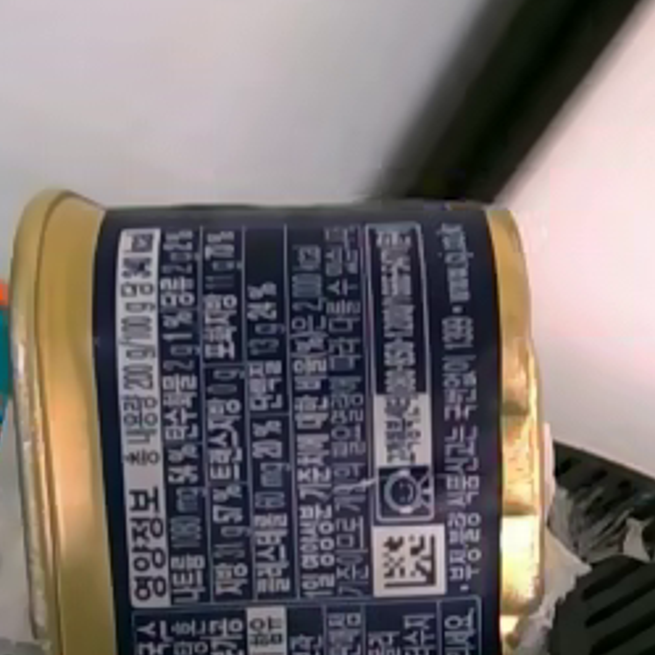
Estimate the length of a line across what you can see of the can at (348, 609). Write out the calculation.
Physical size ≈ 4.6 cm
Opposite edges: (40, 637), (538, 593)
Apparent size = sqrt((538 - 40)^2 + (637 - 593)^2) = 500 px
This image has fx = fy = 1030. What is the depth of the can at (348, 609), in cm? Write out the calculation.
Distance from the camera = focal length * physical size / apparent size = 1030 * 4.6 / 500 = 9.5 cm
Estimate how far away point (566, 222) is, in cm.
48.0
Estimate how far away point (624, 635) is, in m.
0.095
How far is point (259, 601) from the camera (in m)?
0.095
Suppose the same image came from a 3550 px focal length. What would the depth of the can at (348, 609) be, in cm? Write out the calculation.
Distance from the camera = focal length * physical size / apparent size = 3550 * 4.6 / 500 = 32.7 cm
